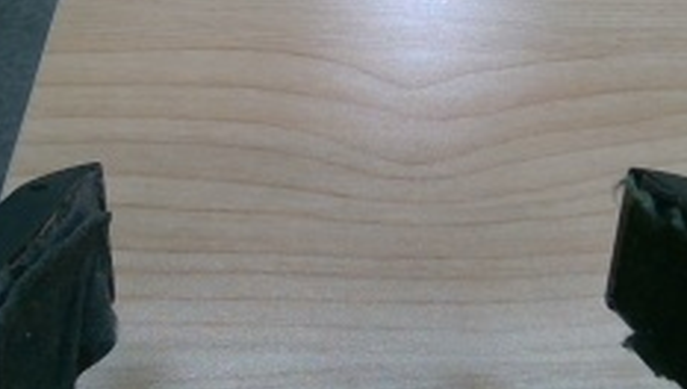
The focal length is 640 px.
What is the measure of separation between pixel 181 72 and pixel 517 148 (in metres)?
0.083

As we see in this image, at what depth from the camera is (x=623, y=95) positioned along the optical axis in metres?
0.171

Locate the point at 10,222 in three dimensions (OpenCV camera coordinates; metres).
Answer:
(-0.039, 0.003, 0.072)

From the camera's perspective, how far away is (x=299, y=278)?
0.126 metres

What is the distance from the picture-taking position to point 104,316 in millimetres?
88

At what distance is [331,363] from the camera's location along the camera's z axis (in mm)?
117

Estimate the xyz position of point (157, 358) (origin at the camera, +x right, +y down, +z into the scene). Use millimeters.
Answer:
(-33, 29, 113)

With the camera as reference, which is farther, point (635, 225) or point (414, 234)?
point (414, 234)

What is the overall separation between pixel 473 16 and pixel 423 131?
0.049m

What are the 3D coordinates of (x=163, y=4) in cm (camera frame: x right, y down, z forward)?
(-4.9, -5.2, 17.0)

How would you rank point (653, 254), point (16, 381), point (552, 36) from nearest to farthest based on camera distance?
point (16, 381) < point (653, 254) < point (552, 36)

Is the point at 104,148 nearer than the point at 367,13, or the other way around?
the point at 104,148

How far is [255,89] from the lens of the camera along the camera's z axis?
156mm

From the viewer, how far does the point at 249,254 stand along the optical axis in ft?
0.420

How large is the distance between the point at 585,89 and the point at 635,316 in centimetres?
9.0

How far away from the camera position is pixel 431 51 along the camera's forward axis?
0.172 m

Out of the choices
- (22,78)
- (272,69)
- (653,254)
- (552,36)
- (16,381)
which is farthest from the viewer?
(22,78)

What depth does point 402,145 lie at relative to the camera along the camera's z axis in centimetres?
15.1

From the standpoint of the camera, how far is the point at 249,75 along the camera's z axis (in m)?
0.159

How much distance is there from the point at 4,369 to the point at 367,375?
0.225 ft

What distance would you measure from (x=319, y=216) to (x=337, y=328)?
2.6 centimetres

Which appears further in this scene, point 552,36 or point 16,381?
point 552,36
